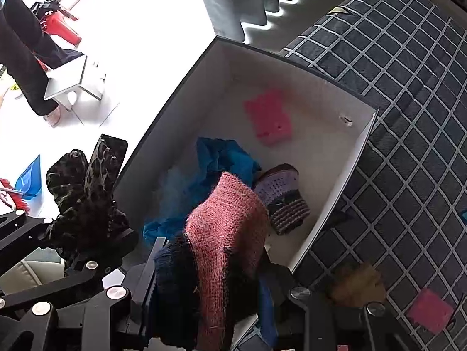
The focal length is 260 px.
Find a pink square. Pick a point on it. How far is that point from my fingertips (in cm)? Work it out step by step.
Where the fingertips would meet: pixel (210, 248), depth ≈ 12.9 cm
Pink square: pixel (268, 117), depth ≈ 31.1 cm
Ahead = object depth - fingertip depth = 31.1 - 12.9 = 18.2 cm
Right of the fingertips ≈ 7.5 cm
Down from the fingertips ≈ -11.3 cm
Total distance = √(ahead² + right² + down²) = √(18.2² + 7.5² + (-11.3)²) = 22.7 cm
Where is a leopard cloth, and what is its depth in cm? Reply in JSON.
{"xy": [86, 194], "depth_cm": 14.7}
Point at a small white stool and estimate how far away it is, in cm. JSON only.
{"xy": [73, 81], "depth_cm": 102.3}
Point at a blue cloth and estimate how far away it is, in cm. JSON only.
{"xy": [227, 160], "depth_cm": 28.2}
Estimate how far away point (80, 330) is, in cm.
6.3
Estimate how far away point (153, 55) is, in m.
1.131
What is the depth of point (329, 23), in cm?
33.3
